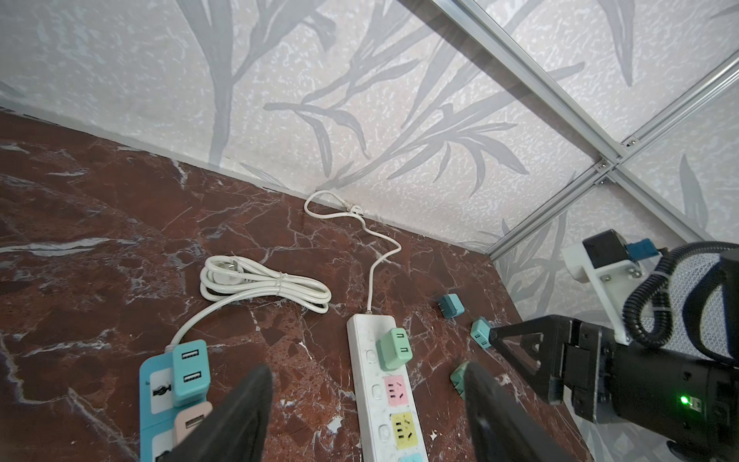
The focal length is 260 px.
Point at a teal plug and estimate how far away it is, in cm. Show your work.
Location: (393, 347)
Edges: (379, 352), (409, 345)
Span in the image = √((409 - 379)² + (352 - 345)²) = 31 px
True span ≈ 4.5 cm
Depth = focal length × true span / span in the image = 260 × 4.5 / 31 = 37.7 cm
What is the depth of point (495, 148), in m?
0.586
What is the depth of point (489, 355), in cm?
54.6
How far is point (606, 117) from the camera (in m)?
0.564
